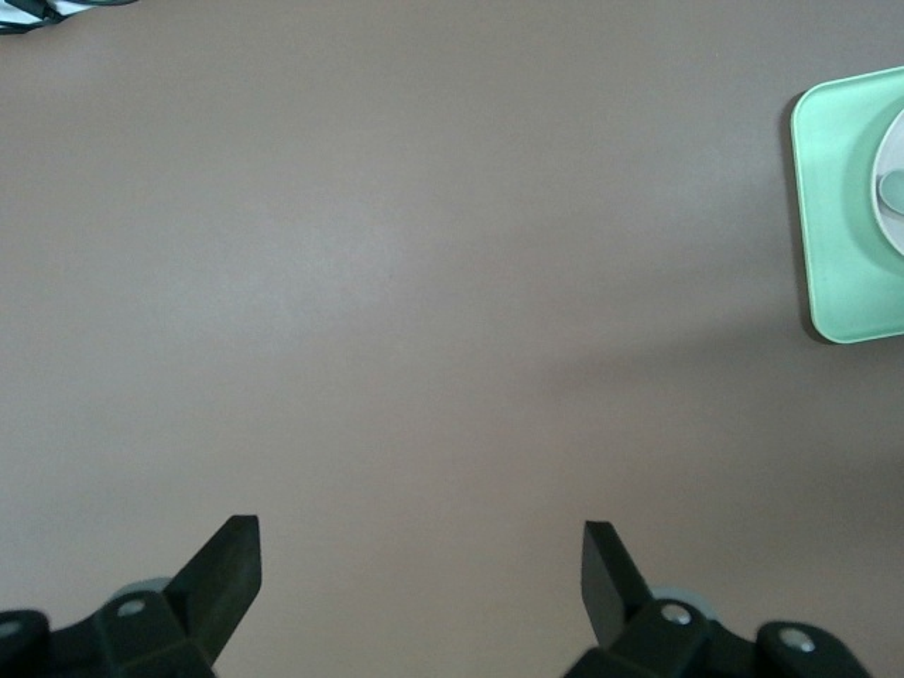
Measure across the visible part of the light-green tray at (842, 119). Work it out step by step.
Real size ≈ 26.4 cm
Opposite edges: (847, 79), (847, 342)
Apparent size = 342 - 79 = 263 px
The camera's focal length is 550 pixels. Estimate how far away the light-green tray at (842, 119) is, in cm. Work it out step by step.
Distance from the camera = focal length · real size / apparent size = 550 · 26.4 / 263 = 55.2 cm
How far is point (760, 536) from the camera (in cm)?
60.7
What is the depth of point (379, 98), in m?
0.575
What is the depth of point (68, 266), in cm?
61.9
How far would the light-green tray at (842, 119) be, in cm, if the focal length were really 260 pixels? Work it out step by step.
Distance from the camera = focal length · real size / apparent size = 260 · 26.4 / 263 = 26.1 cm
